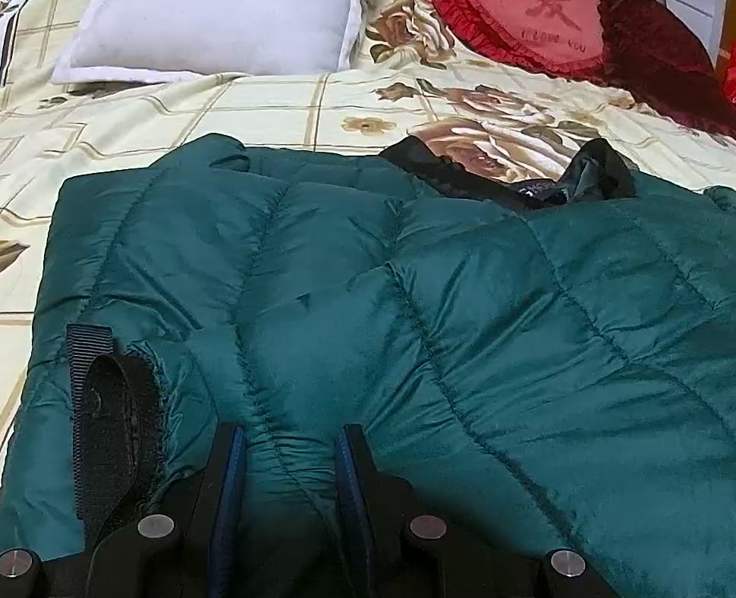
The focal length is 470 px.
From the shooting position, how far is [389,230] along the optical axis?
163 millimetres

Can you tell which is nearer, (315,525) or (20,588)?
(20,588)

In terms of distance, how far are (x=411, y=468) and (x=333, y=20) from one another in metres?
0.619

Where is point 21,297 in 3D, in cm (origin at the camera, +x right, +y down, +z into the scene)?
(-18.2, -0.4, 19.9)

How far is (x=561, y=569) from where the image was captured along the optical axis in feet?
0.220

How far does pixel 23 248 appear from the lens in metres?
0.231

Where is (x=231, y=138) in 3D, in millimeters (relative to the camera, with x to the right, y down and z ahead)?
(-67, -83, 222)

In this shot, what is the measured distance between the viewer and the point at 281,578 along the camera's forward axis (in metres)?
0.090

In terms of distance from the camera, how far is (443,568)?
6.6 cm

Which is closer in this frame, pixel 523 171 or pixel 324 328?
pixel 324 328

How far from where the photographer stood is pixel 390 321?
130 mm

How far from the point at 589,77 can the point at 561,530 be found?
0.950 meters

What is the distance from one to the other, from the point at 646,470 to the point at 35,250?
0.316m

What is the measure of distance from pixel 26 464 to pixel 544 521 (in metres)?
0.138

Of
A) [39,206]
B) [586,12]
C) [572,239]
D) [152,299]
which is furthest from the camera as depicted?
[586,12]

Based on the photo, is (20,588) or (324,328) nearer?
(20,588)

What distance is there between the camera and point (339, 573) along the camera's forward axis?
3.73 inches

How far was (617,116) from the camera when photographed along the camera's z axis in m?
0.517

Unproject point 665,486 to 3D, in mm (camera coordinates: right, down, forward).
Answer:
(88, 50, 107)

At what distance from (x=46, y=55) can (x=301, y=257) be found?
2.423 feet

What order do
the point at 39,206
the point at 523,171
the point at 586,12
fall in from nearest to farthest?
the point at 39,206, the point at 523,171, the point at 586,12

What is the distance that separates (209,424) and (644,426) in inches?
4.99

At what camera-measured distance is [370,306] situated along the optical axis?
0.427 feet
